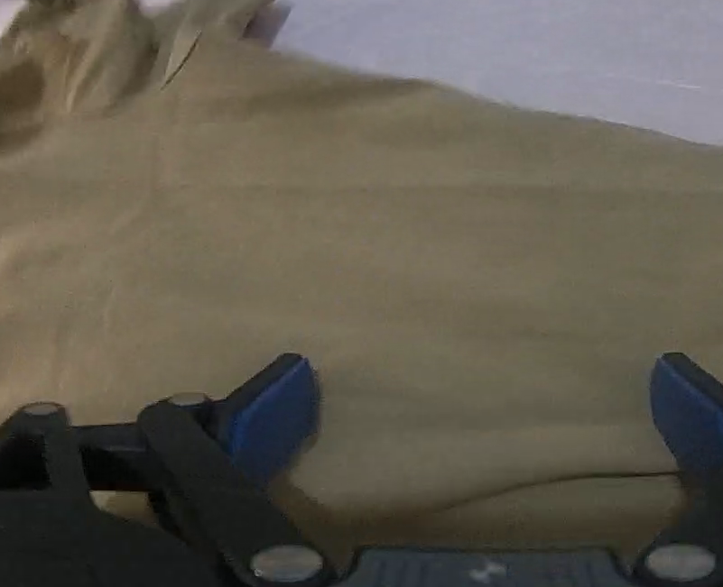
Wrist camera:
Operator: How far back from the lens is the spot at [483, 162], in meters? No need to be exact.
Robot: around 0.17 meters
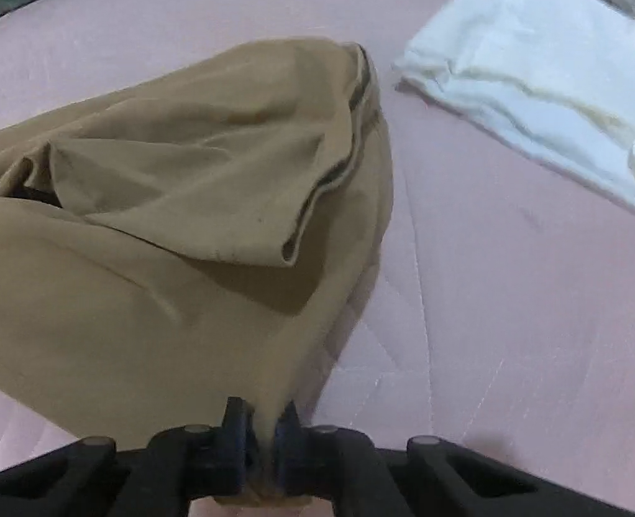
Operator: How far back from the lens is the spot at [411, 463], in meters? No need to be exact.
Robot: around 0.08 meters
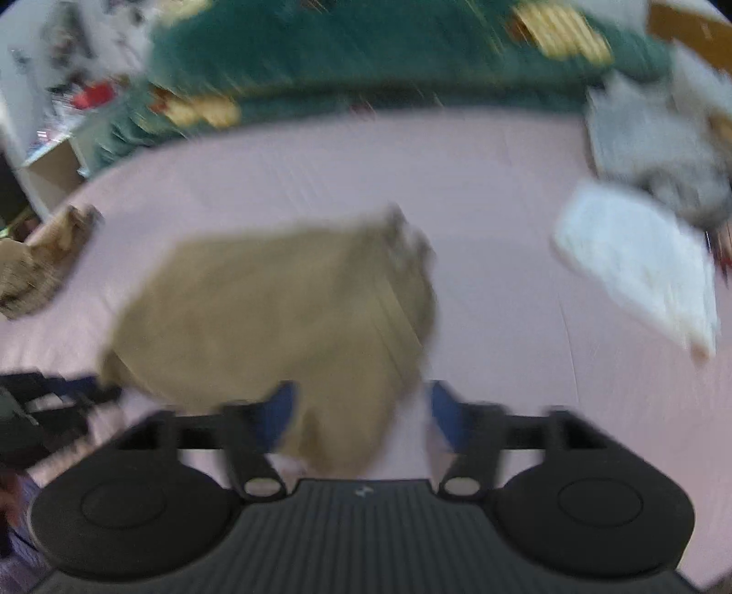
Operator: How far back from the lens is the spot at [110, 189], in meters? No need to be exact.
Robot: around 0.63 meters
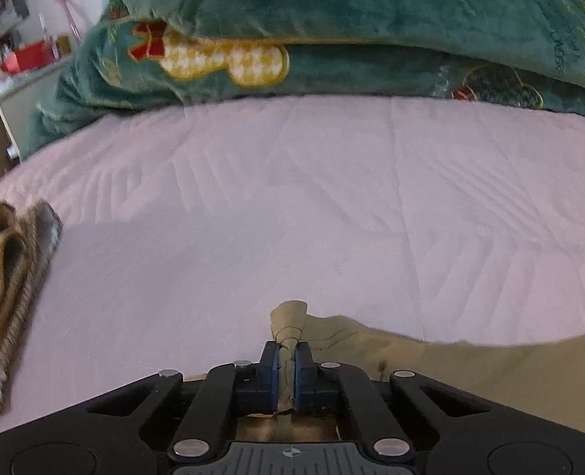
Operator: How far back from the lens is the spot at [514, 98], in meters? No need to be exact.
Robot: around 0.45 meters
